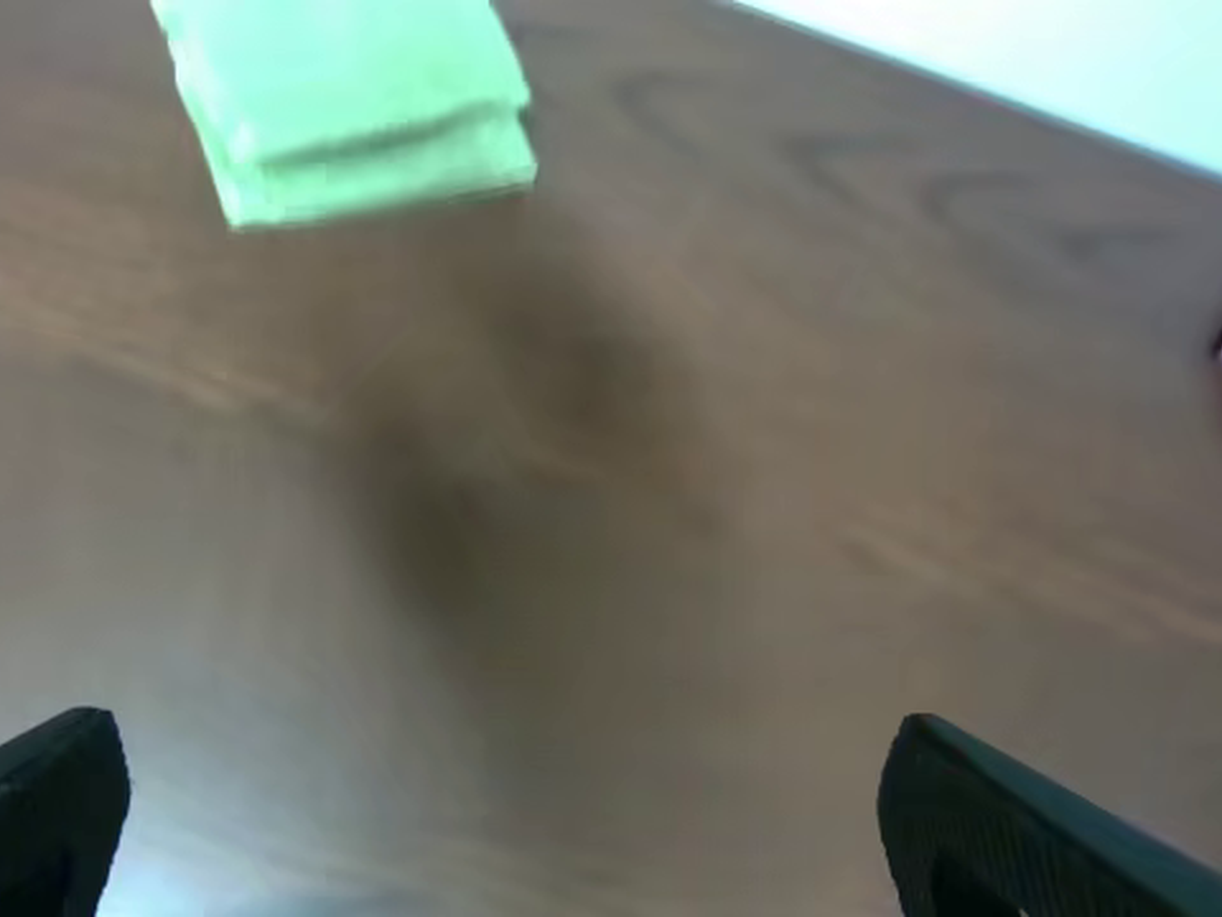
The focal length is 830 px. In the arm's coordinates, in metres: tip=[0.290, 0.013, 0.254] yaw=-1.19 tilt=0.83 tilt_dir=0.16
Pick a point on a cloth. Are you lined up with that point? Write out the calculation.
Cloth: pixel (355, 98)
Going straight down, the gripper lands at: (340, 755)
Error right in the image ≈ -0.016 m
Error up in the image ≈ 0.288 m
Image right, in the arm's axes = (cos(yaw), sin(yaw)) = (cos(-1.19), sin(-1.19)) = (0.372, -0.928)
Image up, in the arm's axes = (-sin(yaw), cos(yaw)) = (0.928, 0.372)
Move = error right × image right + error up × image up = -0.016 × (0.372, -0.928) + 0.288 × (0.928, 0.372) = (0.261, 0.122) m
New position = tip + move = (0.290, 0.013) + (0.261, 0.122) = (0.551, 0.135) m
Distance to move = √(0.261² + 0.122²) = 0.288 m
Lined up (within 0.02 m)? 0.288 ≥ 0.02, so no
